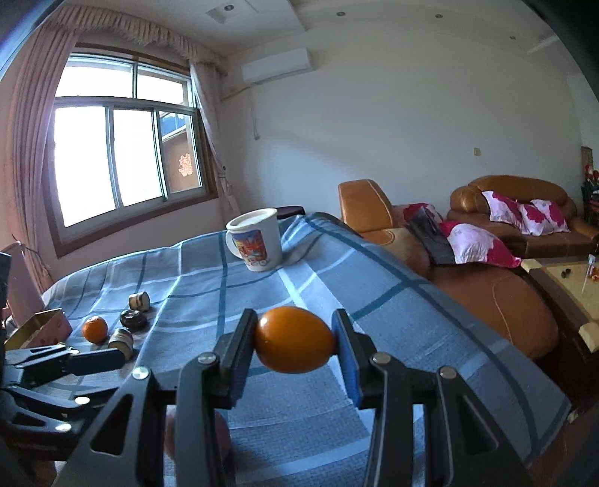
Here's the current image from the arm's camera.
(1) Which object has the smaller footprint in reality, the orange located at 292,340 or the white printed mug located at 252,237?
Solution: The orange
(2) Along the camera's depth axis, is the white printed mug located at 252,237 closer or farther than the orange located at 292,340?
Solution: Farther
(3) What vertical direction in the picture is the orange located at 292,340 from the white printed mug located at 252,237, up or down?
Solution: Down
